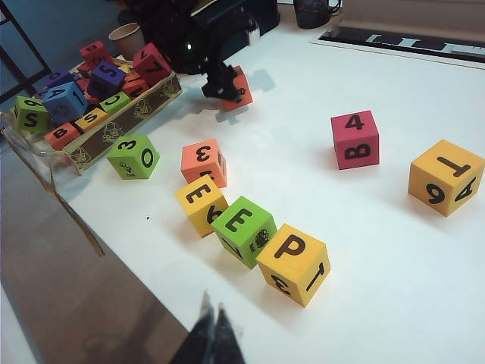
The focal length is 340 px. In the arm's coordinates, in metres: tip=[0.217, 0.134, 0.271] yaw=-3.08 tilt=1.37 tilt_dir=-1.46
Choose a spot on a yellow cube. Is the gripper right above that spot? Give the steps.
Yellow cube: at (445, 174)
Where the gripper would land: below the image
Error right in the image ≈ 0.163 m
Error up in the image ≈ 0.219 m
Image right, in the arm's axes = (cos(yaw), sin(yaw)) = (cos(-3.08), sin(-3.08)) = (-0.998, -0.062)
Image up, in the arm's axes = (-sin(yaw), cos(yaw)) = (0.062, -0.998)
Move = error right · image right + error up · image up = 0.163 · (-0.998, -0.062) + 0.219 · (0.062, -0.998) = (-0.149, -0.229) m
Goal = tip + move = (0.217, 0.134) + (-0.149, -0.229) = (0.068, -0.095) m
Length of the move = √((-0.149)² + (-0.229)²) = 0.273 m
Lined up (within 0.02 m)? 0.273 ≥ 0.02, so no
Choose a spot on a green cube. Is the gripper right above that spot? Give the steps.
Green cube: at (245, 227)
Where the gripper would land: below the image
Error right in the image ≈ -0.046 m
Error up in the image ≈ 0.192 m
Image right, in the arm's axes = (cos(yaw), sin(yaw)) = (cos(-3.08), sin(-3.08)) = (-0.998, -0.062)
Image up, in the arm's axes = (-sin(yaw), cos(yaw)) = (0.062, -0.998)
Move = error right · image right + error up · image up = -0.046 · (-0.998, -0.062) + 0.192 · (0.062, -0.998) = (0.058, -0.189) m
Goal = tip + move = (0.217, 0.134) + (0.058, -0.189) = (0.275, -0.055) m
Length of the move = √(0.058² + (-0.189)²) = 0.198 m
Lined up (within 0.02 m)? 0.198 ≥ 0.02, so no
